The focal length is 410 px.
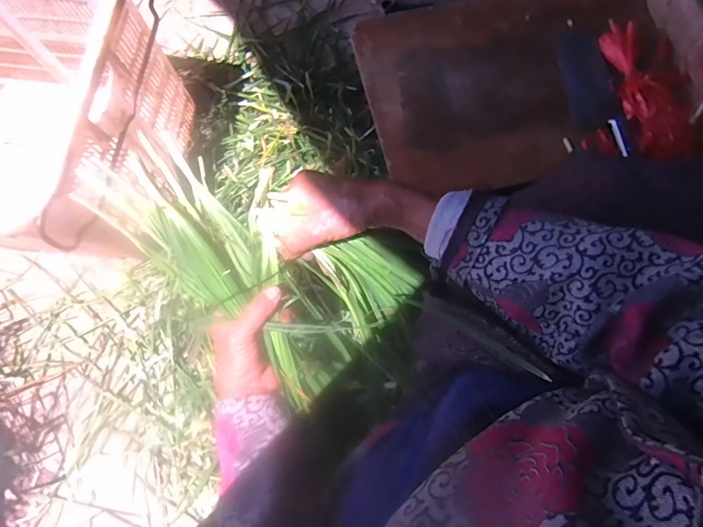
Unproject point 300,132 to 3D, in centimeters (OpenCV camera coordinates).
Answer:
(-10.6, -27.6, 86.0)

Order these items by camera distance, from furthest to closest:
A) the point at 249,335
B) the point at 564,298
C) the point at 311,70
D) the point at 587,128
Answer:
the point at 311,70 → the point at 587,128 → the point at 249,335 → the point at 564,298

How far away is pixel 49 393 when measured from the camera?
874 millimetres

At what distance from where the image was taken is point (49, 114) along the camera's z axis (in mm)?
1013

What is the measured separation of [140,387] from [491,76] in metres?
0.875

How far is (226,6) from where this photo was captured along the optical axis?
1093 mm

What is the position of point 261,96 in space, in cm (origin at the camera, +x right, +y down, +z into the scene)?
(-21.3, -40.2, 98.6)

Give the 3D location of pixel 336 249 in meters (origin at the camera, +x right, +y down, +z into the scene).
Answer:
(-0.014, -0.015, 0.413)

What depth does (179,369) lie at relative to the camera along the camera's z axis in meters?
0.828

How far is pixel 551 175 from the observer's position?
475mm

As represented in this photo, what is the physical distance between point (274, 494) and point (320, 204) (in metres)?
0.264

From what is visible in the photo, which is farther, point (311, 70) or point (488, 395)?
point (311, 70)

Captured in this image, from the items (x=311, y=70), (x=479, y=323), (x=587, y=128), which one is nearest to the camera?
(x=479, y=323)

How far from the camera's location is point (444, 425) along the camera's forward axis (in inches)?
13.32

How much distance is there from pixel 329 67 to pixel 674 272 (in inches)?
37.04

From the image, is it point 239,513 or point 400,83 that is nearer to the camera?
point 239,513

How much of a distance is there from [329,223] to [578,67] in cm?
58.0

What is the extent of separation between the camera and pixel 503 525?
7.81 inches

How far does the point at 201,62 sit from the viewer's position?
1059mm

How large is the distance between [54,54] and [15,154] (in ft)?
0.798

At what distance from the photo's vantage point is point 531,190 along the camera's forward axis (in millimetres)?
485

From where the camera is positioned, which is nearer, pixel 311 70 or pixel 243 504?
pixel 243 504

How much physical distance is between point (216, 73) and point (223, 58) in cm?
4.3
